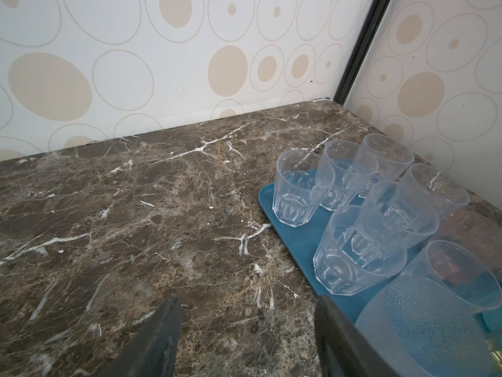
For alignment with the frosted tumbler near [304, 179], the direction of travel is right.
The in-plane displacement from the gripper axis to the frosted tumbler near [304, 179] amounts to 97 mm right and 62 mm down.
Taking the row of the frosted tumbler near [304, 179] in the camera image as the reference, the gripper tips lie below it.
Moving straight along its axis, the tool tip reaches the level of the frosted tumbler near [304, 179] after 259 mm.
